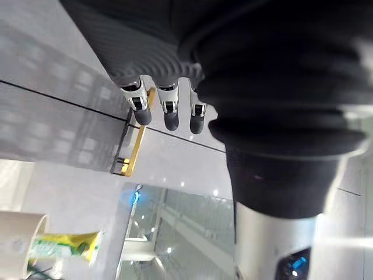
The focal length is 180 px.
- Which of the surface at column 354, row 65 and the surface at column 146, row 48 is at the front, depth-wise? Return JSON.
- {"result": "surface at column 354, row 65"}
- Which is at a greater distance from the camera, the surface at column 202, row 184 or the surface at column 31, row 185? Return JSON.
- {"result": "surface at column 202, row 184"}
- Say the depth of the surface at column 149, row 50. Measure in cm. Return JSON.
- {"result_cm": 7.4}
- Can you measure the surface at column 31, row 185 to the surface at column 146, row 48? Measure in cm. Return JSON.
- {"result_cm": 59.5}
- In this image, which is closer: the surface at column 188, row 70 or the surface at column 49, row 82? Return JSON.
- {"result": "surface at column 188, row 70"}
